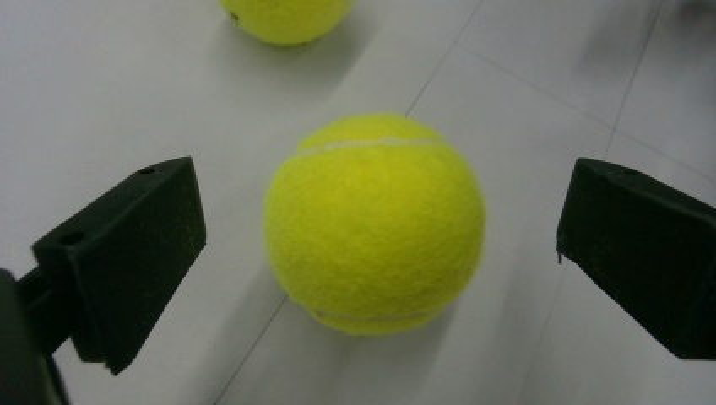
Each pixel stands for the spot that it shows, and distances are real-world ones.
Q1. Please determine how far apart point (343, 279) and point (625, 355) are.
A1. roughly 12.9 centimeters

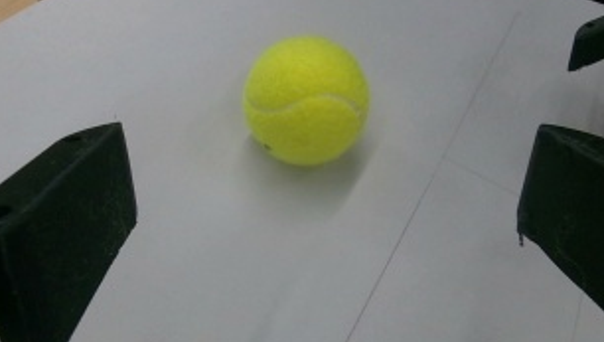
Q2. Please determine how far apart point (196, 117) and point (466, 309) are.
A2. roughly 18.3 centimeters

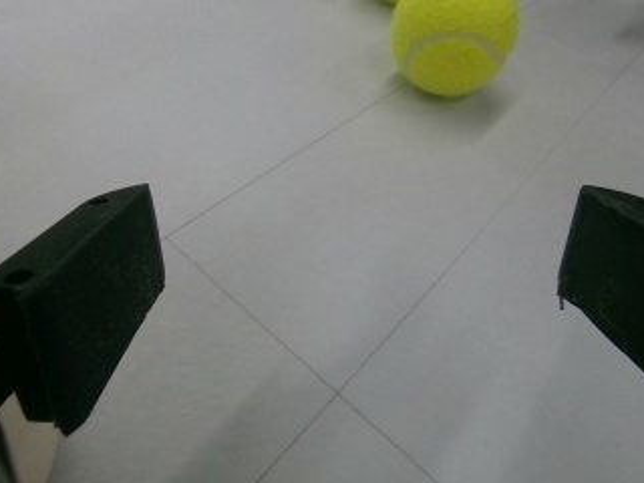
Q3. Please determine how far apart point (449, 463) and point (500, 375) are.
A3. roughly 3.6 centimeters

